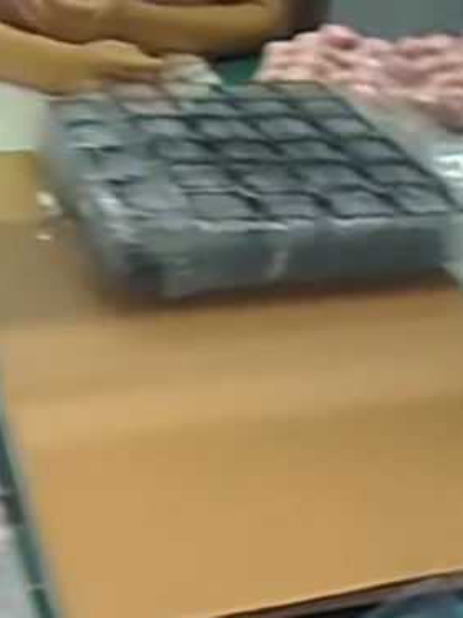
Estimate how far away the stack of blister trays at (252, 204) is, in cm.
80.4
